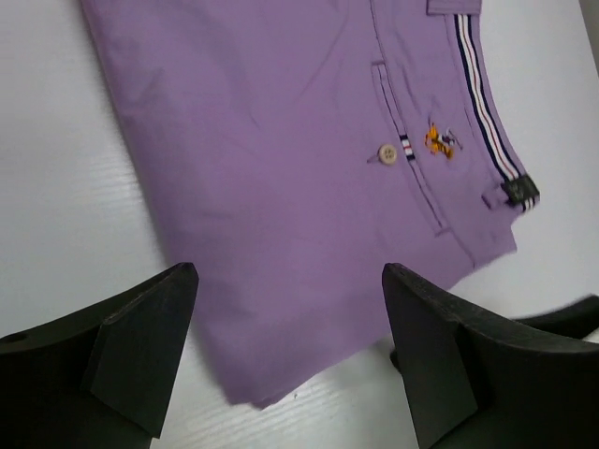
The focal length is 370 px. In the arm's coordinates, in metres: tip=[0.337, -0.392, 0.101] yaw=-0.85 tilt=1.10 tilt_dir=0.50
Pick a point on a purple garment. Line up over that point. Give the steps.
Purple garment: at (258, 107)
Going straight down, the gripper lands at: (244, 275)
Gap right in the image ≈ 0.005 m
Gap up in the image ≈ 0.103 m
Image right, in the arm's axes = (cos(yaw), sin(yaw)) = (cos(-0.85), sin(-0.85)) = (0.660, -0.751)
Image up, in the arm's axes = (-sin(yaw), cos(yaw)) = (0.751, 0.660)
Move = gap right × image right + gap up × image up = 0.005 × (0.660, -0.751) + 0.103 × (0.751, 0.660) = (0.081, 0.064) m
Target = tip + move = (0.337, -0.392) + (0.081, 0.064) = (0.418, -0.328) m
Length of the move = √(0.081² + 0.064²) = 0.103 m
Lined up before moving (within 0.02 m)? 0.103 ≥ 0.02, so no
